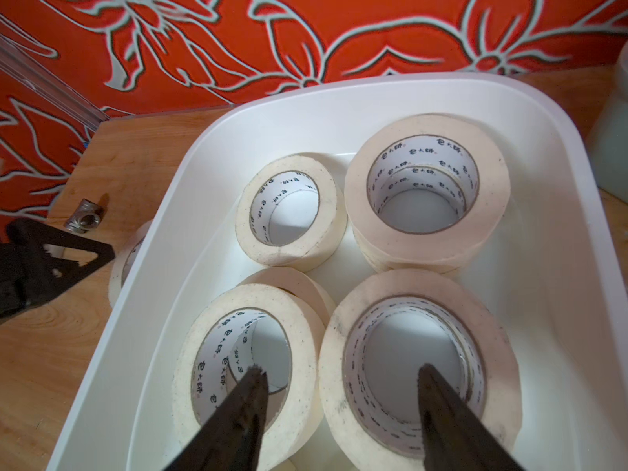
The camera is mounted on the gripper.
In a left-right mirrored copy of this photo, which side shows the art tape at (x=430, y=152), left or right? left
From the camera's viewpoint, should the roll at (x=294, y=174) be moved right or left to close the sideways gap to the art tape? right
